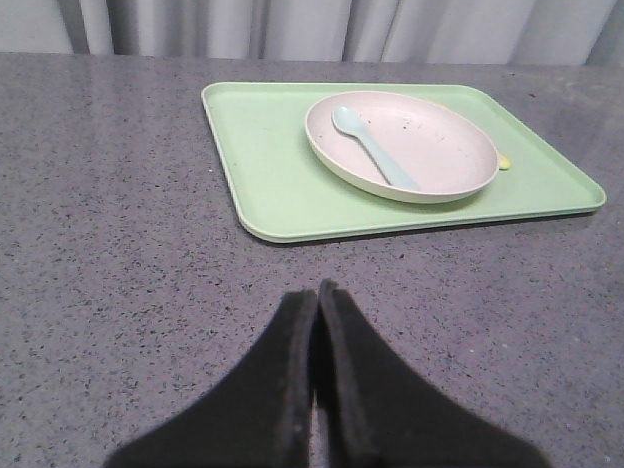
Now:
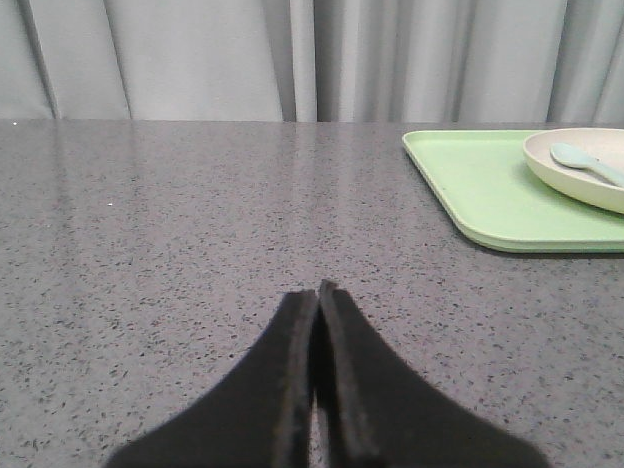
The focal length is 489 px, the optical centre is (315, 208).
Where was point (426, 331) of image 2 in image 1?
[199, 341]
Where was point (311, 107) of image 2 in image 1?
[104, 38]
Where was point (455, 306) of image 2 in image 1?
[226, 309]
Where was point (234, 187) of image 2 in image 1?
[14, 169]
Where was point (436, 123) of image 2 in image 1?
[242, 60]
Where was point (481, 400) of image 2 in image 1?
hidden
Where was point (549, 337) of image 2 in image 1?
hidden
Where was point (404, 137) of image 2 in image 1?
[204, 92]
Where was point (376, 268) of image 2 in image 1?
[162, 274]
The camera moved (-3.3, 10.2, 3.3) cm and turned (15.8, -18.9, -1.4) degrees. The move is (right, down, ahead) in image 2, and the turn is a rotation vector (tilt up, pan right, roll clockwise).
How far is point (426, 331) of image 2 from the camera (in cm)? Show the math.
In image 1: (199, 341)
Lens distortion: small
With the camera's turn undone = (199, 341) rotated by (-15.8, 18.9, 1.4) degrees = (354, 496)
Parallax in y = 496 - 331 = 165 px
Pixels from centre = 496 - 208 = 288 px
Depth = (focal length × move down - pixels from centre × move ahead) / parallax = (489 × 10.2 - 288 × 3.3) / 165 = (4987.8 - 950.4) / 165 = 4037.4 / 165 = 24.5 cm
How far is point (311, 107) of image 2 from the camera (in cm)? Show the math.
In image 1: (104, 38)
Lens distortion: small
With the camera's turn undone = (104, 38) rotated by (-15.8, 18.9, 1.4) degrees = (286, 185)
Parallax in y = 185 - 107 = 78 px
Pixels from centre = 185 - 208 = -23 px
Depth = (focal length × move down - pixels from centre × move ahead) / parallax = (489 × 10.2 - (-23) × 3.3) / 78 = (4987.8 - (-75.9)) / 78 = 5063.7 / 78 = 64.9 cm
